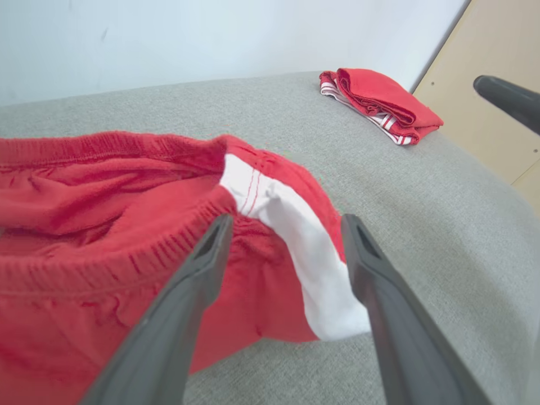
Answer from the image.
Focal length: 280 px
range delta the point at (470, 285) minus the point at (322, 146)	-99 millimetres
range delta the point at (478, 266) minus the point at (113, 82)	-148 millimetres
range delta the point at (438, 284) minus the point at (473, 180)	-131 millimetres
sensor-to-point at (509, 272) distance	247 millimetres
